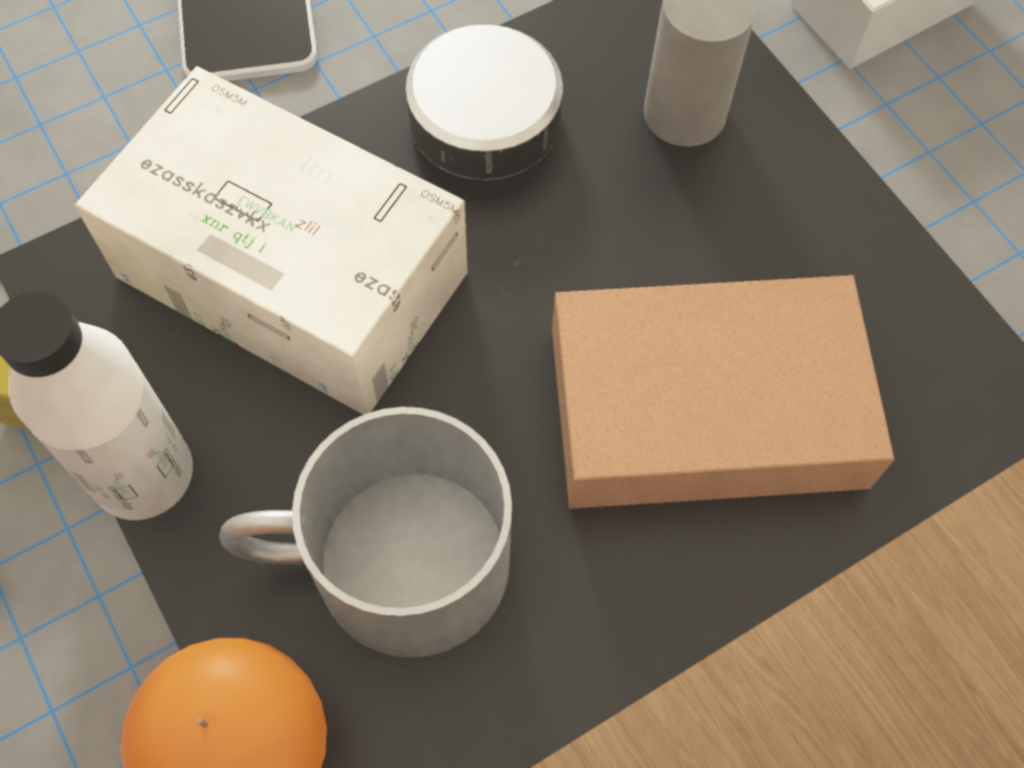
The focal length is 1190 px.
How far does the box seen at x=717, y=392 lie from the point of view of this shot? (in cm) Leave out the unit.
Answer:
56.1
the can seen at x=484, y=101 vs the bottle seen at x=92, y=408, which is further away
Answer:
can
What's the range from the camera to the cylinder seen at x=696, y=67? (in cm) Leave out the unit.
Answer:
61.0
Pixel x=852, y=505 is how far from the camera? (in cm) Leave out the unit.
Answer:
58.1
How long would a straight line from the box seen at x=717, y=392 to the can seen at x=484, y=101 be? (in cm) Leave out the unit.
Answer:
20.6
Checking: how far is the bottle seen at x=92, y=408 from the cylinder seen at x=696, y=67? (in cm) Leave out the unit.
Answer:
34.1
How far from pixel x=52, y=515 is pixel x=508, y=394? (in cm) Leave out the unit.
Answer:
22.9
